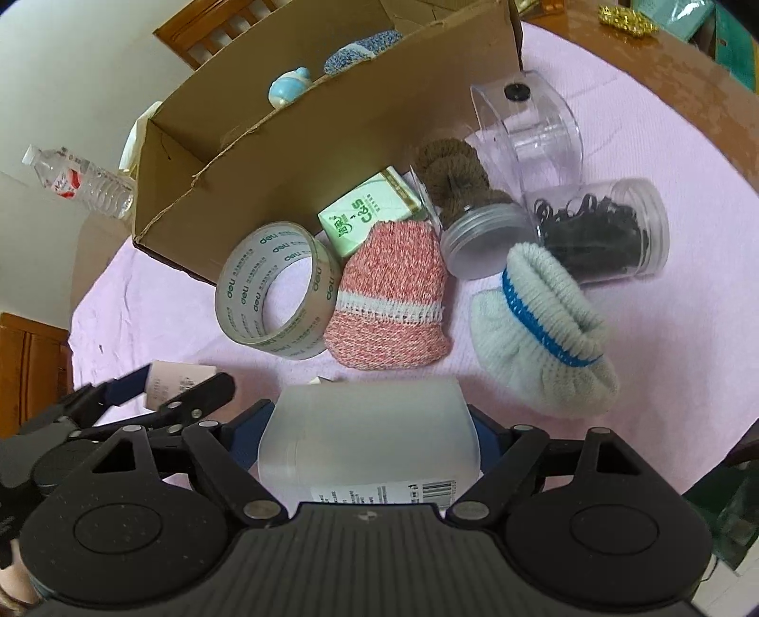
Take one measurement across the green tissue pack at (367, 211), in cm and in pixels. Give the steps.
Physical size ≈ 6.3 cm
Endpoints: (326, 234), (410, 189)
Apparent size = √((410 − 326)² + (234 − 189)²) = 95 px
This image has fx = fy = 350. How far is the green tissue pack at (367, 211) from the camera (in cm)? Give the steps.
Depth = focal length × physical size / apparent size = 350 × 6.3 / 95 = 23.2 cm
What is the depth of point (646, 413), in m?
0.140
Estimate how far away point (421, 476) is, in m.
0.102
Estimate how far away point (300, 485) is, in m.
0.102
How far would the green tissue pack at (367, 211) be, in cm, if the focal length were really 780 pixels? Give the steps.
Depth = focal length × physical size / apparent size = 780 × 6.3 / 95 = 51.7 cm
